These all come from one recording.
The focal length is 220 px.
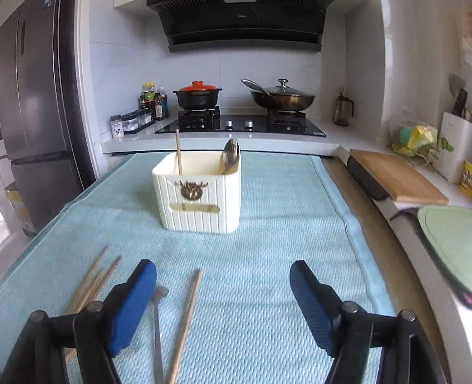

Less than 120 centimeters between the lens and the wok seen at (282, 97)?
yes
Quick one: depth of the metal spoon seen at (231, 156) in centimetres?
45.2
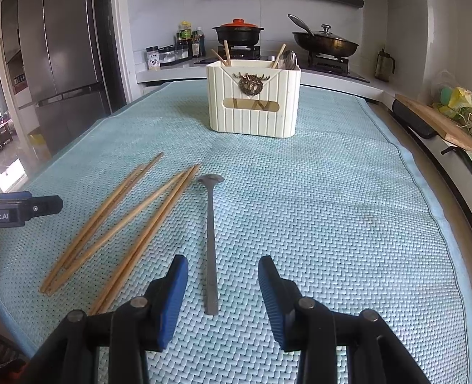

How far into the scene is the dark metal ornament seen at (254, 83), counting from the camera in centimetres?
32.5
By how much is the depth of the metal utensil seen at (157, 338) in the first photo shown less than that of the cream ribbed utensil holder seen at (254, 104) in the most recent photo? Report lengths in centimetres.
12.8
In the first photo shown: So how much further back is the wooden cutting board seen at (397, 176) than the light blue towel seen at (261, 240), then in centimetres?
7.3
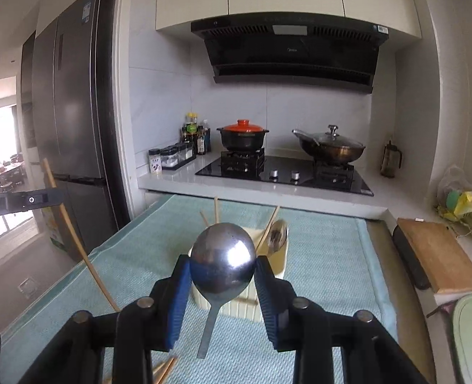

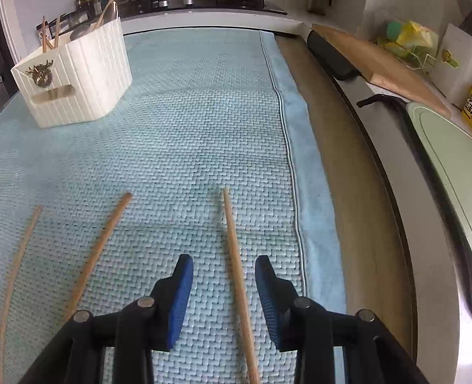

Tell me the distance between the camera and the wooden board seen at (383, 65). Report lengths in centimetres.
26.9
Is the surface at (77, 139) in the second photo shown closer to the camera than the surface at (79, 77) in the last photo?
no
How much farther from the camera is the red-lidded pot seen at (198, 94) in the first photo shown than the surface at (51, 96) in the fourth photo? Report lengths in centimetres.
76.2
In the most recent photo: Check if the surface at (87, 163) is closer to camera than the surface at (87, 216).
no
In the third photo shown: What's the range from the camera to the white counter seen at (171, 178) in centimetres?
90.4
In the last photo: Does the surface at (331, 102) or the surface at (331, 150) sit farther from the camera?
surface at (331, 102)
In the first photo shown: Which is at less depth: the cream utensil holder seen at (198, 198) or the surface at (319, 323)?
surface at (319, 323)
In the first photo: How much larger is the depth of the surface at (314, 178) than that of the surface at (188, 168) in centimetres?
16.6
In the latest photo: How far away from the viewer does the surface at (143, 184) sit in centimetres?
19.6
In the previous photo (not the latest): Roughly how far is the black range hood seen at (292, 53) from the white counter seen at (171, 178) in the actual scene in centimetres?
83.8
